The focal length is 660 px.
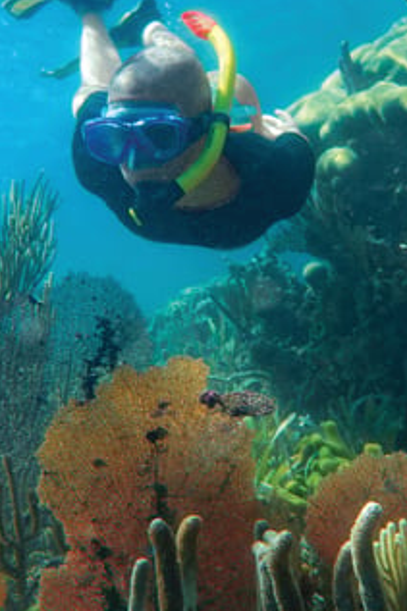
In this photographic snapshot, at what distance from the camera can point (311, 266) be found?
6944 mm

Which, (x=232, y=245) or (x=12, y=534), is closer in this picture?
(x=12, y=534)

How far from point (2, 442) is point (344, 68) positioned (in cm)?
643

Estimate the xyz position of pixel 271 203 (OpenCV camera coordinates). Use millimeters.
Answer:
(545, -821, 5213)

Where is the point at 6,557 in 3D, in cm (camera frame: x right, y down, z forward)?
(-117, 151, 419)

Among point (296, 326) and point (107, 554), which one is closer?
point (107, 554)

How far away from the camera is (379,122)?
7219 millimetres

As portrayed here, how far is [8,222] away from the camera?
320 inches

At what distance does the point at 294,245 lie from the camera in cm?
796

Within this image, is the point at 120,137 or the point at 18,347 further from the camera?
the point at 18,347

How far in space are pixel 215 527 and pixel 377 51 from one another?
7.61 m

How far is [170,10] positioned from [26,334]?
26162mm

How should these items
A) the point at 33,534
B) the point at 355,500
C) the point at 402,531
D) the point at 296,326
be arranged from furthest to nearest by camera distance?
1. the point at 296,326
2. the point at 33,534
3. the point at 355,500
4. the point at 402,531

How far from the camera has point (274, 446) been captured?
5.64 meters

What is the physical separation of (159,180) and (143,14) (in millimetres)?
3956

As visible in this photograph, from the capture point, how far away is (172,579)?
5.43ft

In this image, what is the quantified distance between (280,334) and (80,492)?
4.50 m

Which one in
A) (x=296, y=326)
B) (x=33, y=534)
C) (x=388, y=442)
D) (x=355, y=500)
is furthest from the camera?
(x=296, y=326)

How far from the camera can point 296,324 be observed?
708 centimetres

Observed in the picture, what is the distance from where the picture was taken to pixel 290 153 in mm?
5183

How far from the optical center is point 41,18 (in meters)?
25.5

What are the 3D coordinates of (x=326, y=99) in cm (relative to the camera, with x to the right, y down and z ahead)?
(167, -278, 868)

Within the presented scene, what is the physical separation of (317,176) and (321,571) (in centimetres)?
514
